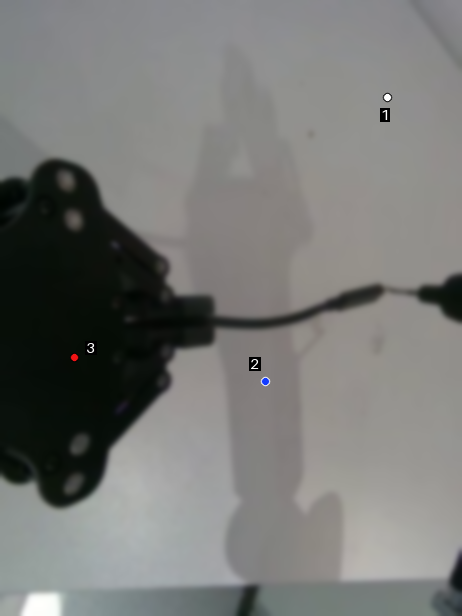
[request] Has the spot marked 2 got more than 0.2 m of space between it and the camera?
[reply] yep
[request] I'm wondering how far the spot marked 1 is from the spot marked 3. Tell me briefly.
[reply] Estimated: 0.369 m.
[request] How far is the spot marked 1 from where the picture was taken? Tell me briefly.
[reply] Looks like 0.345 m.
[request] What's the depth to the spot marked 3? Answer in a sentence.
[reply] The spot marked 3 sits about 0.103 m away.
